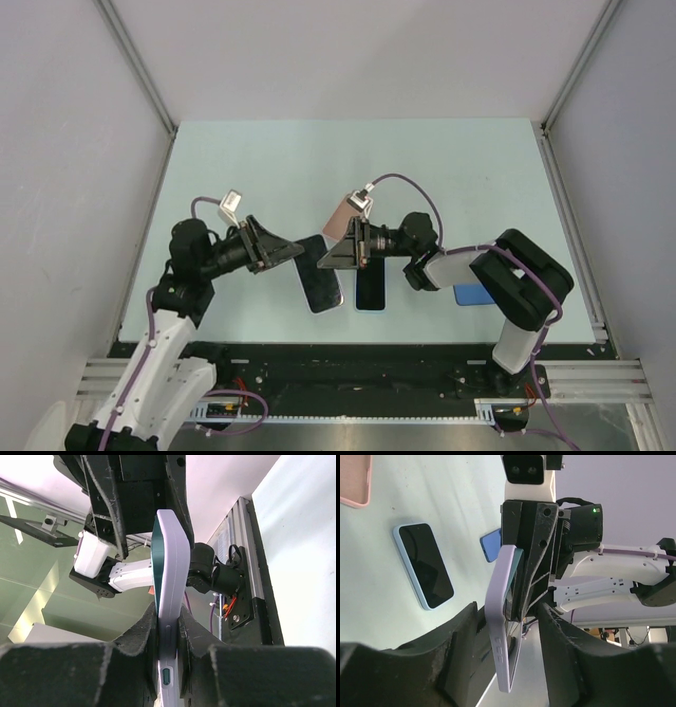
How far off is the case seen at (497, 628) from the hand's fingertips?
0.018 meters
